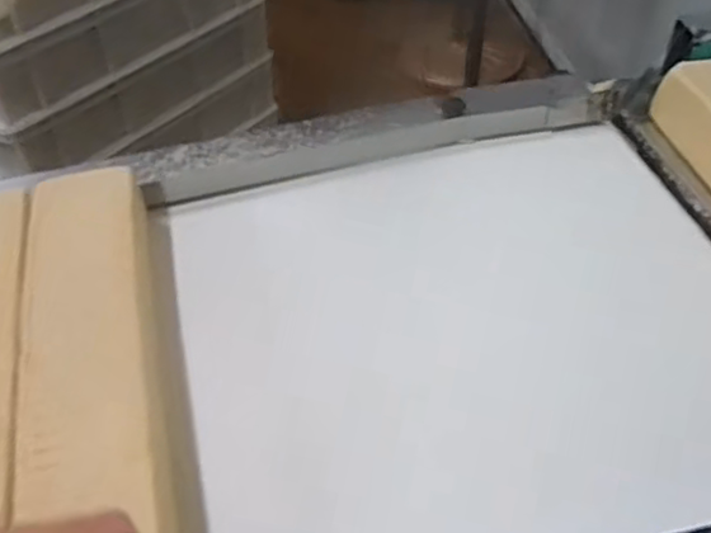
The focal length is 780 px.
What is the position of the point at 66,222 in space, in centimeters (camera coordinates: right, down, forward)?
(-20.9, -3.1, 58.0)

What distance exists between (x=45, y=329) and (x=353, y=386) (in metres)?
0.259

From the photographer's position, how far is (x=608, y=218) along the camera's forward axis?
0.670 meters

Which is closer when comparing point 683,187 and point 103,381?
point 103,381

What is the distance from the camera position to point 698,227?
0.630m

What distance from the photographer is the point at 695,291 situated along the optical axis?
0.611 m

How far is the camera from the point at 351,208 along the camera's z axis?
2.295 feet

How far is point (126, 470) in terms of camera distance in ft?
1.432

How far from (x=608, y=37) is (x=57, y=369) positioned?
1.668m

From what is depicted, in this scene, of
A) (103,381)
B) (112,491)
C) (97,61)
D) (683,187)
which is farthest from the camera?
(97,61)

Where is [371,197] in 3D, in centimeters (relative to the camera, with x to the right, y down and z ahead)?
(1.6, -6.2, 70.4)

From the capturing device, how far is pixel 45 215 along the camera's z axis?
1.926 ft

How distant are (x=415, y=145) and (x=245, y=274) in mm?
196

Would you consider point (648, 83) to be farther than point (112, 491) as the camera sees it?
Yes

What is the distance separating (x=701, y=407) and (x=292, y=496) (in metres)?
0.329

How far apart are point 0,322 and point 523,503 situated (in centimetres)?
40.9

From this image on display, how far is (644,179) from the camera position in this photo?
2.199ft

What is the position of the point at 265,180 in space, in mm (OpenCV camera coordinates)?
(-78, -75, 695)

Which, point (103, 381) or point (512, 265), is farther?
point (512, 265)

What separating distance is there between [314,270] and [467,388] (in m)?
0.169

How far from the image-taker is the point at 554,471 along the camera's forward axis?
0.617m

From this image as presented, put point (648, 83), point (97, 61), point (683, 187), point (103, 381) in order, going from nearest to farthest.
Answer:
point (103, 381), point (683, 187), point (648, 83), point (97, 61)

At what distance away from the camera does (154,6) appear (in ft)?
4.620
